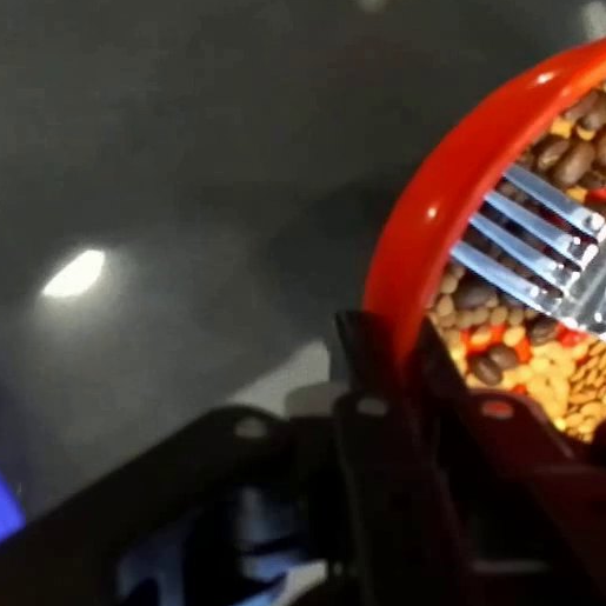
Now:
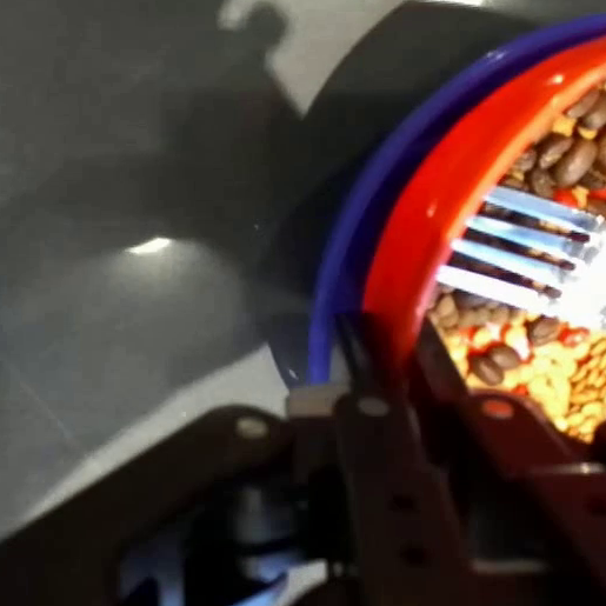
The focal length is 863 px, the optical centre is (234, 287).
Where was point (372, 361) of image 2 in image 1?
on the gripper
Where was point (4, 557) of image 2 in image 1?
on the gripper
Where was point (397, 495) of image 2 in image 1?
on the gripper
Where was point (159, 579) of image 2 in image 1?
on the gripper
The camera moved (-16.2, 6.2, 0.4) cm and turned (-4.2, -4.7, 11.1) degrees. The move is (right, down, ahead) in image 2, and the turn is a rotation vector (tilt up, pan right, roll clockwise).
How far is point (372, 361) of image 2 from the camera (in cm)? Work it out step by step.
In image 1: it moves with the camera, so can't triangulate
Depth ≈ 14.7 cm
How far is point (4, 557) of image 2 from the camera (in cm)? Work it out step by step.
In image 1: it moves with the camera, so can't triangulate
Depth ≈ 9.3 cm
